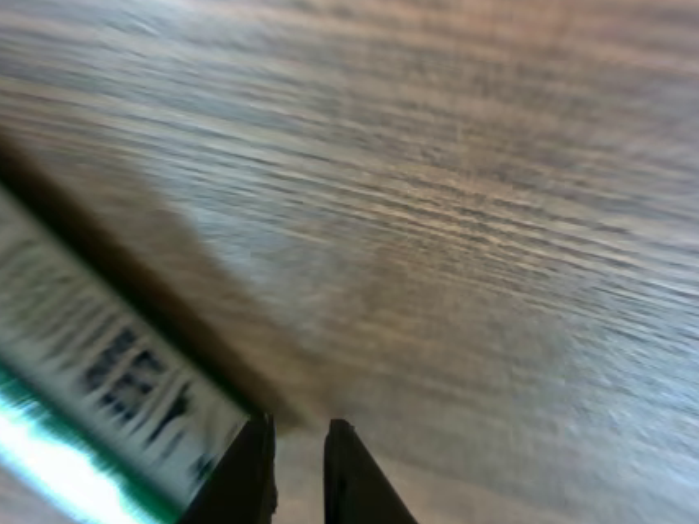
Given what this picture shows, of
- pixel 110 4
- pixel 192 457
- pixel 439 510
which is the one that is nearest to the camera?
pixel 110 4

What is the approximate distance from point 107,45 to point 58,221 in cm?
3.8

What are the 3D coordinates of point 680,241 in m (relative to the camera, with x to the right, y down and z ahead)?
(0.046, -0.003, 0.078)

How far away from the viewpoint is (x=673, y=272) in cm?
8.1

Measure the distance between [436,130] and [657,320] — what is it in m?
0.045

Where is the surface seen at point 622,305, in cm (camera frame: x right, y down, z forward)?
(4.1, 0.7, 8.5)

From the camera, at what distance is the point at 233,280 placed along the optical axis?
3.85 inches

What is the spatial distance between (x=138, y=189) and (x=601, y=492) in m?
0.103

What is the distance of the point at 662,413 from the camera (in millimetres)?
94

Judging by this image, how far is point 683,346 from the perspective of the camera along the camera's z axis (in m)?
0.086

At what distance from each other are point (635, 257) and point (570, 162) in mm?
18

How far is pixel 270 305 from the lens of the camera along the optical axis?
0.325 feet

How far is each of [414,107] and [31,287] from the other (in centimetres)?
7.2

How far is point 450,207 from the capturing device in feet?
0.269

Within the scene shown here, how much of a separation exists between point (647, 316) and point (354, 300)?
0.045m

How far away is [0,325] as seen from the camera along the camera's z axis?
8.3 centimetres

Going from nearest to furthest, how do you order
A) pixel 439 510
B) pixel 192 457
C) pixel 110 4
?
pixel 110 4 < pixel 192 457 < pixel 439 510

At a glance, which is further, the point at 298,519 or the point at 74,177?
the point at 298,519

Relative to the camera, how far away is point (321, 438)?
11.5 cm

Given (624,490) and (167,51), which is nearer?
(167,51)

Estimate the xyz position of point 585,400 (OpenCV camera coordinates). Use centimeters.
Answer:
(4.0, 2.4, 9.6)

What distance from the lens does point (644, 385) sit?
3.61 inches

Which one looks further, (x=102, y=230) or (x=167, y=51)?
(x=102, y=230)
